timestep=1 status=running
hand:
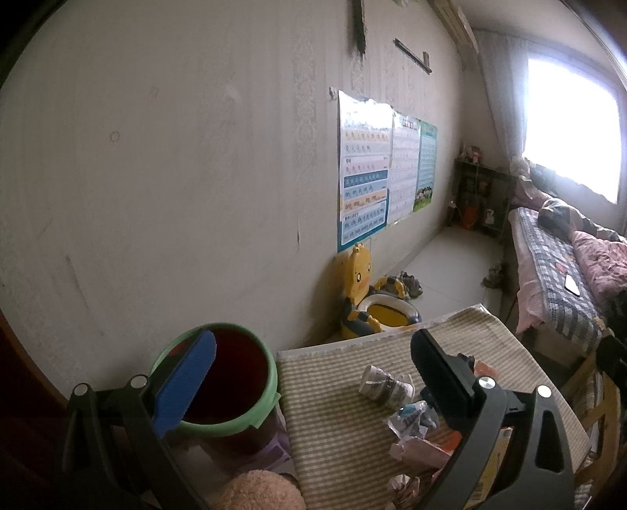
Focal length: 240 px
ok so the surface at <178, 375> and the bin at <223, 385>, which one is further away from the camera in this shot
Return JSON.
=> {"estimate": "bin at <223, 385>"}
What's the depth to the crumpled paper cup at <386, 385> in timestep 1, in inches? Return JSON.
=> {"estimate_in": 12.9}
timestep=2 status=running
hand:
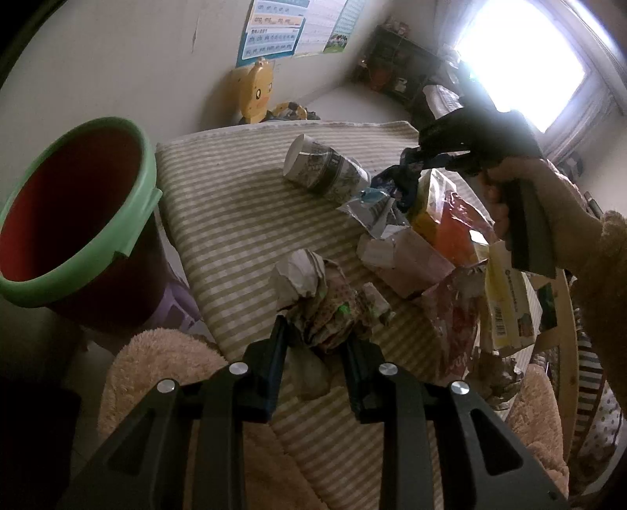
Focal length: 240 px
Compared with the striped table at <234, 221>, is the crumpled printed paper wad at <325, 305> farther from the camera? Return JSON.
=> {"estimate": false}
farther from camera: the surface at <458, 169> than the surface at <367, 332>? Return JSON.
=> {"estimate": true}
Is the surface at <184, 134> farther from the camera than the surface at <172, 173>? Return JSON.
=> {"estimate": true}
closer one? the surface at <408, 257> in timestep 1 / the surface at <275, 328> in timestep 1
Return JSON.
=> {"estimate": "surface at <275, 328> in timestep 1"}
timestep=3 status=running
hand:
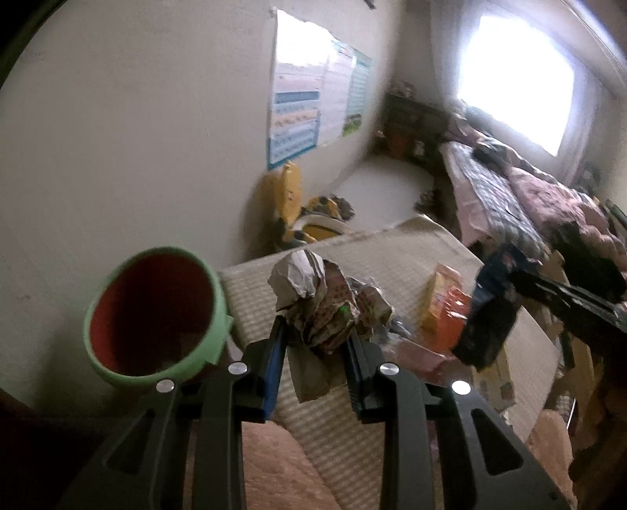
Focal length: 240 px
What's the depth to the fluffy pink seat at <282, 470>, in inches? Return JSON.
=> {"estimate_in": 6.4}
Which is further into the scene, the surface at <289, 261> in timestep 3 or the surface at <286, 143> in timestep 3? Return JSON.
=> {"estimate": "surface at <286, 143> in timestep 3"}
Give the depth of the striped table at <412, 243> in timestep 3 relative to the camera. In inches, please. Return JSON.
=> {"estimate_in": 19.4}
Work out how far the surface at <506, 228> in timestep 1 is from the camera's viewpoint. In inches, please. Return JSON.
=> {"estimate_in": 72.6}
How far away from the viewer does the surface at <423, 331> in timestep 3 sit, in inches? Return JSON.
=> {"estimate_in": 13.3}
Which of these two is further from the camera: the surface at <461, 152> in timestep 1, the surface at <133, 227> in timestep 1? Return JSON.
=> {"estimate": "surface at <461, 152> in timestep 1"}
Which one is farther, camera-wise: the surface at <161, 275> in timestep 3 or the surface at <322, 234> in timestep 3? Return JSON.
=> {"estimate": "surface at <322, 234> in timestep 3"}
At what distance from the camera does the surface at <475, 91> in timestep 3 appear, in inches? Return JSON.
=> {"estimate_in": 65.4}
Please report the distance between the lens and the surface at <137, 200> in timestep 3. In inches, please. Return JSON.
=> {"estimate_in": 15.1}
